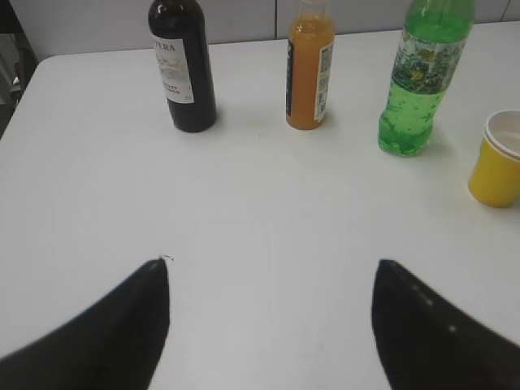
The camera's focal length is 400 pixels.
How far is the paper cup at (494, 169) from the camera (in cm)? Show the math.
Actual size ≈ 9.5 cm
Edge pixels: (494, 114), (494, 207)
Size in pixels = 207 − 114 = 93 px
Distance = focal length × actual size / size in pixels = 400 × 9.5 / 93 = 40.9 cm
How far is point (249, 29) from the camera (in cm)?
65.4
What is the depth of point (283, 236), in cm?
40.2
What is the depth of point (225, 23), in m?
0.642
